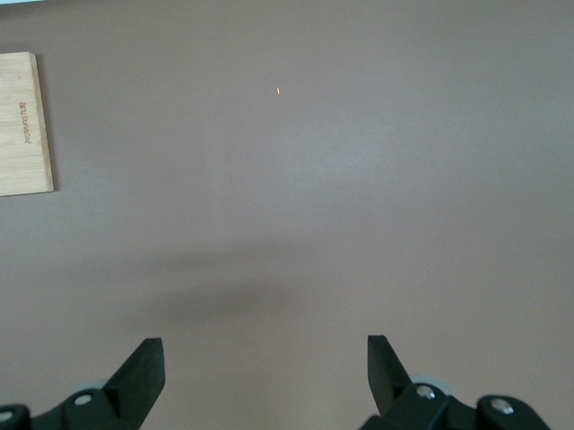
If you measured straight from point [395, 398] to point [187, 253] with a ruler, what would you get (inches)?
roughly 21.9 in

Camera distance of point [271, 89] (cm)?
It's about 60.7 cm away.

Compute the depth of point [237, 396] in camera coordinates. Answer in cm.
About 64.0 cm.

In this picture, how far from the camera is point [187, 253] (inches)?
It's roughly 24.6 in from the lens.

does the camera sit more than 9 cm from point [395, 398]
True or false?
True

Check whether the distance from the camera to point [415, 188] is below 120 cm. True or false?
True

